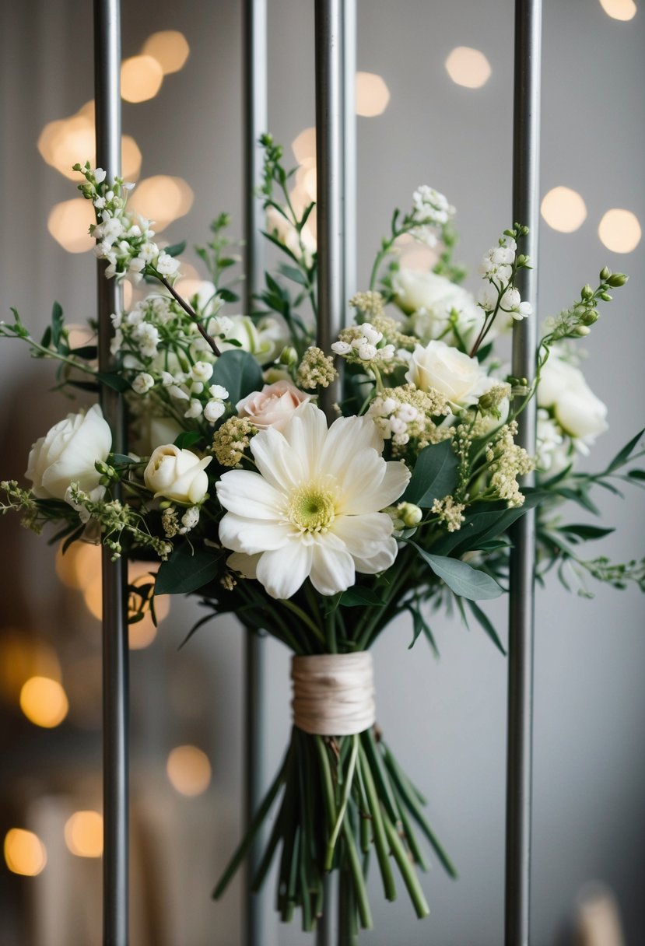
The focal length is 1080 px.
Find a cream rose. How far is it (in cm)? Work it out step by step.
Pixel: (69, 454)
Opposite edges: (34, 495), (102, 415)
Span in the image = sqrt((102 - 34)**2 + (495 - 415)**2) = 105 px
Actual span ~ 5.6 cm
Depth = focal length * actual span / span in the image = 1080 * 5.6 / 105 = 57.6 cm
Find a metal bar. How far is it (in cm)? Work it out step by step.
Pixel: (255, 285)
Opposite edges: (255, 0), (255, 940)
Span in the image = 940 - 0 = 940 px
Actual span ~ 64.6 cm
Depth = focal length * actual span / span in the image = 1080 * 64.6 / 940 = 74.2 cm
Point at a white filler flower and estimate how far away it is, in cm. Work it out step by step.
Pixel: (311, 505)
Opposite edges: (247, 575), (377, 432)
Span in the image = sqrt((377 - 247)**2 + (575 - 432)**2) = 193 px
Actual span ~ 9.8 cm
Depth = focal length * actual span / span in the image = 1080 * 9.8 / 193 = 54.8 cm
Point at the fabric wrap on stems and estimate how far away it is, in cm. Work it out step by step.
Pixel: (333, 693)
Opposite edges: (293, 691), (373, 696)
Span in the image = sqrt((373 - 293)**2 + (696 - 691)**2) = 80 px
Actual span ~ 4.6 cm
Depth = focal length * actual span / span in the image = 1080 * 4.6 / 80 = 62.1 cm
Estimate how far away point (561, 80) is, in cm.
78.4
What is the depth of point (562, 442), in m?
0.667
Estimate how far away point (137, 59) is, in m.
0.763
